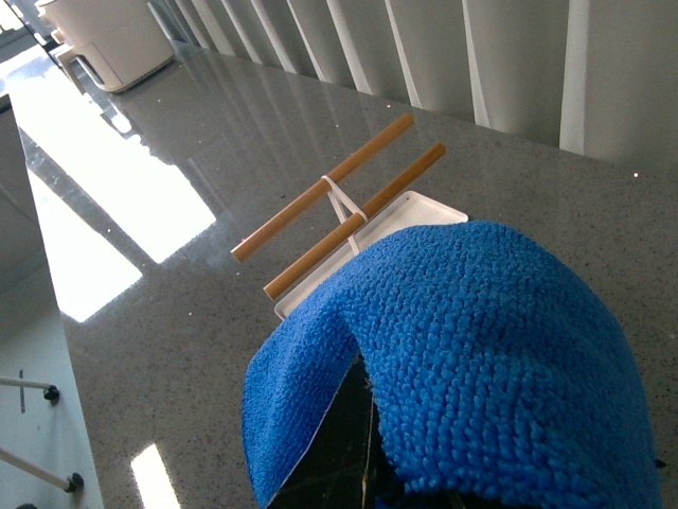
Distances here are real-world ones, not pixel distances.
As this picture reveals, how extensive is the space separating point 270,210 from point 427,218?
0.267m

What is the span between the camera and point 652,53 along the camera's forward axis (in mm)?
417

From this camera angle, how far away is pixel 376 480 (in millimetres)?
63

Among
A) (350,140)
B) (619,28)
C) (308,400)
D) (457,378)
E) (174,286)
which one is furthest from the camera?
(350,140)

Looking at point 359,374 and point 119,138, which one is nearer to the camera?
point 359,374

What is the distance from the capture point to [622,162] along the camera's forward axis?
0.519 metres

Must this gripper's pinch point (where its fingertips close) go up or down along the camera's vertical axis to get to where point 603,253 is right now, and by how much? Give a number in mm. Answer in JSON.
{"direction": "up", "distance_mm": 29}

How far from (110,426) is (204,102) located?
91.8 centimetres

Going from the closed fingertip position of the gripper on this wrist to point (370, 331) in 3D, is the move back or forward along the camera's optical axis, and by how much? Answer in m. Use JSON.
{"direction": "back", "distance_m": 0.021}

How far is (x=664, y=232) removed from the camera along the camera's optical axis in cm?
42.6

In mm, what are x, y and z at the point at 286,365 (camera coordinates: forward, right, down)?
(109, -14, 27)

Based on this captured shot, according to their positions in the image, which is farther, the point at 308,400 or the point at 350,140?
the point at 350,140

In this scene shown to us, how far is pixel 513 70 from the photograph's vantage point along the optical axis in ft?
1.832

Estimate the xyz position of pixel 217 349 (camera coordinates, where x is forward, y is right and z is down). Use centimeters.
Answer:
(52.1, -15.0, 11.1)

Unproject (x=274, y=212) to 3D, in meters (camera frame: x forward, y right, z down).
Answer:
(0.680, -0.103, -0.076)

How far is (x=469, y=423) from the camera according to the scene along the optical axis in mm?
61

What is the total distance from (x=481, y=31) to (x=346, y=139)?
0.951 ft

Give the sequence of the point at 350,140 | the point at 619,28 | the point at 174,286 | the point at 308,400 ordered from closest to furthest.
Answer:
the point at 308,400 < the point at 619,28 < the point at 174,286 < the point at 350,140

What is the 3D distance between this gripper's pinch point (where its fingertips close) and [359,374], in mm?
25

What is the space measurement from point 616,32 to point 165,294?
640mm

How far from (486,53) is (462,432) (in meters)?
0.608

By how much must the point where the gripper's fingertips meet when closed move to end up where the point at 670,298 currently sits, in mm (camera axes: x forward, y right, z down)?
(279, 293, 13)

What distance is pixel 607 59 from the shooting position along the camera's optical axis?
43.6 centimetres

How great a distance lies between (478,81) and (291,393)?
614mm

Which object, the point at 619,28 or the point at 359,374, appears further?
the point at 619,28

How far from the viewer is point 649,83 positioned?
439mm

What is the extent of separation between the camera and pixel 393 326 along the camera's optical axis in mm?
77
